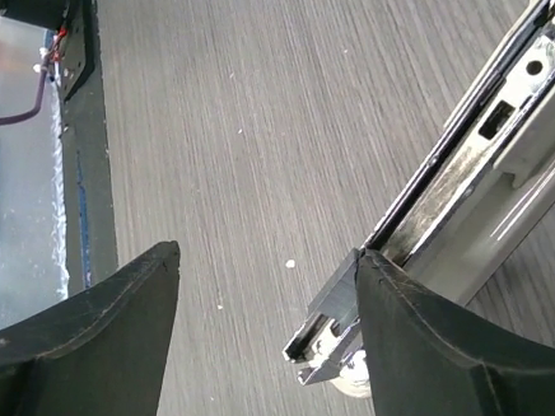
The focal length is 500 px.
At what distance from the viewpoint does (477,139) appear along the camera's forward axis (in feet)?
0.424

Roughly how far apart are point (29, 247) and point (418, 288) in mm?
561

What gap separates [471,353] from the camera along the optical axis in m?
0.073

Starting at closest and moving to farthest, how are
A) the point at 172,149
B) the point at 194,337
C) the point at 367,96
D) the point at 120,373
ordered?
the point at 120,373 → the point at 367,96 → the point at 194,337 → the point at 172,149

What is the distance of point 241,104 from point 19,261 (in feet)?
1.514

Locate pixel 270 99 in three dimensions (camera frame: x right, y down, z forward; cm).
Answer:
(-0.4, -5.4, 24.8)

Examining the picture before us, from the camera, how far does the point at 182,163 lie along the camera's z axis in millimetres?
312

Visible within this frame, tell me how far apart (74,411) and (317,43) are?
19.0 cm

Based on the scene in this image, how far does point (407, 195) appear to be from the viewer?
0.140 m

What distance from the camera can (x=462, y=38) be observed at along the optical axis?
6.63 inches

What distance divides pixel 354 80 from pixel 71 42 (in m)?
0.375

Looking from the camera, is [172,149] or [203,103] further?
[172,149]

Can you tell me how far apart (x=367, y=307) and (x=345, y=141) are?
0.096m

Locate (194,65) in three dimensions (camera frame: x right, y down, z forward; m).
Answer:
(-0.052, -0.089, 0.310)

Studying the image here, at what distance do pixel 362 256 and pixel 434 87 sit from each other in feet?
0.246

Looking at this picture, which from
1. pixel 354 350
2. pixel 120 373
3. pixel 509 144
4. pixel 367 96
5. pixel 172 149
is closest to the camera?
pixel 120 373

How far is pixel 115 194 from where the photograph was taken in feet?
1.288

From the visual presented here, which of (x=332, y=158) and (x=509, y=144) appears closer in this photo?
(x=509, y=144)

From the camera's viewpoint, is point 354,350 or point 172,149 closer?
point 354,350

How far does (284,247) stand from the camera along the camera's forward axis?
0.233 metres

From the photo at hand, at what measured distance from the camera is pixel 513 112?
12.3cm

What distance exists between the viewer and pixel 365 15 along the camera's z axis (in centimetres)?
20.3

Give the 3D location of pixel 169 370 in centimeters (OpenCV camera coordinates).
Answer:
(-6.6, 10.0, 30.8)
